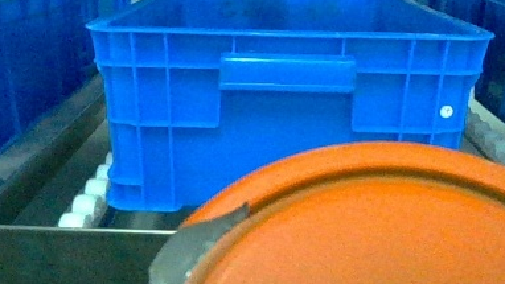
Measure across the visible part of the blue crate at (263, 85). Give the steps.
Physical size ≈ 30.1 cm
Edges: (109, 103), (481, 62)
Size in pixels = sqrt((481 - 109)^2 + (103 - 62)^2) = 374 px
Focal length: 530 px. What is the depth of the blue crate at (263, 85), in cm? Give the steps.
Depth = focal length * physical size / size in pixels = 530 * 30.1 / 374 = 42.7 cm
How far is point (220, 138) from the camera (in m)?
0.45
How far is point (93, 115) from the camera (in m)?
0.72
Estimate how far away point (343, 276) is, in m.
0.11
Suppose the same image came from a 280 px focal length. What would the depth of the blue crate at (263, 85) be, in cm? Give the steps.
Depth = focal length * physical size / size in pixels = 280 * 30.1 / 374 = 22.5 cm
